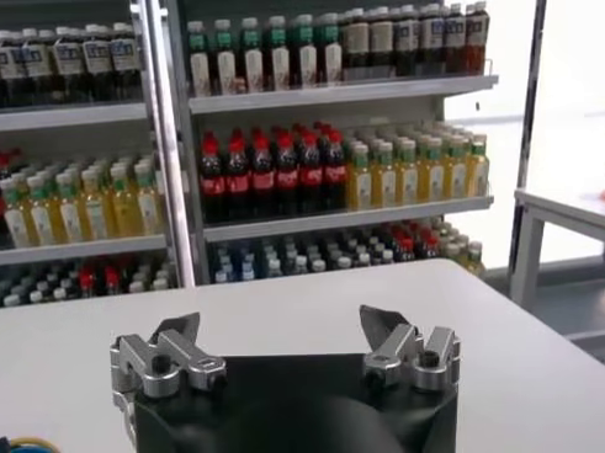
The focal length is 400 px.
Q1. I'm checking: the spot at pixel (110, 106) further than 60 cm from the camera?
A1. Yes.

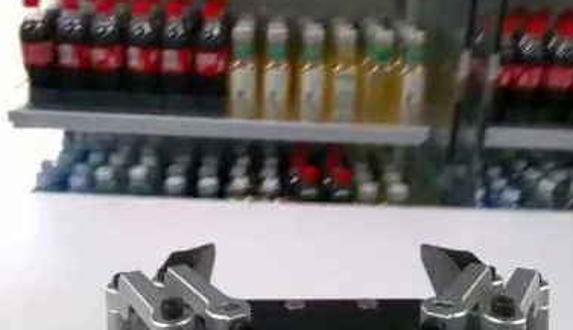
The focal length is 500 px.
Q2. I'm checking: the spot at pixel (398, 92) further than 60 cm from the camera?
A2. Yes.

